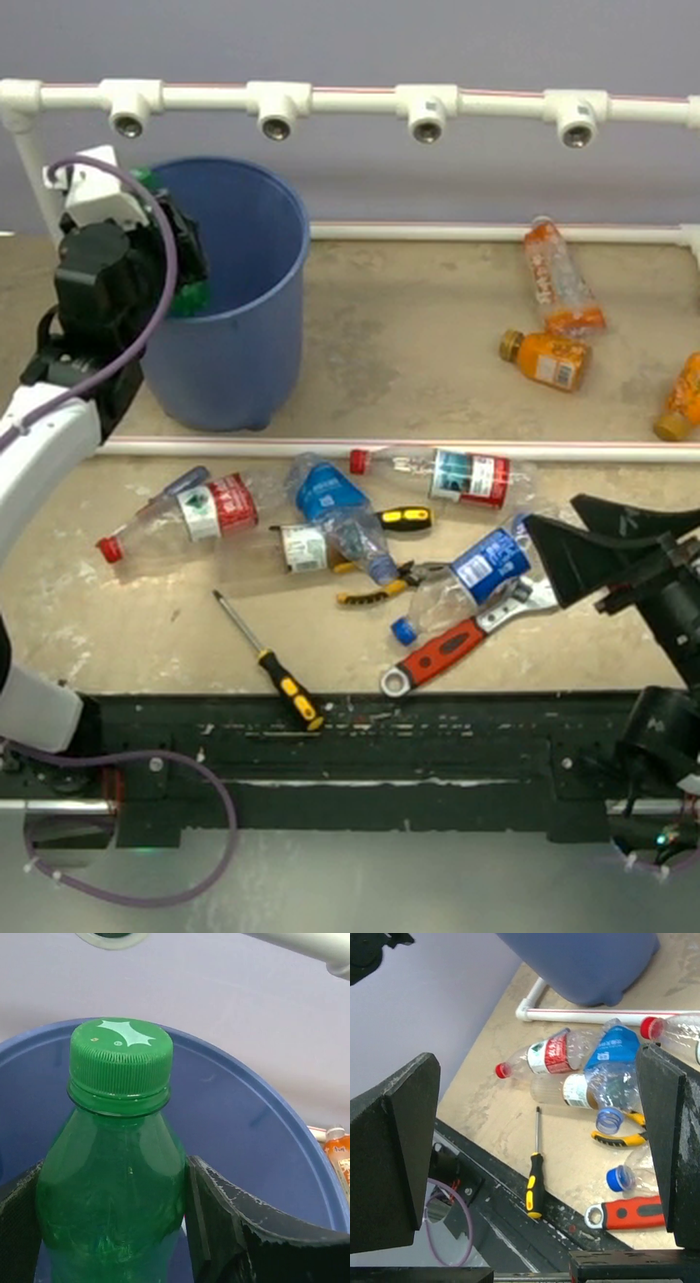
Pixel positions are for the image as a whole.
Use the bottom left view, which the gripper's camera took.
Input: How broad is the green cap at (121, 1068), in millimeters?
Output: 30 mm.
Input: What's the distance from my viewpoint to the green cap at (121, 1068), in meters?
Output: 0.088 m.
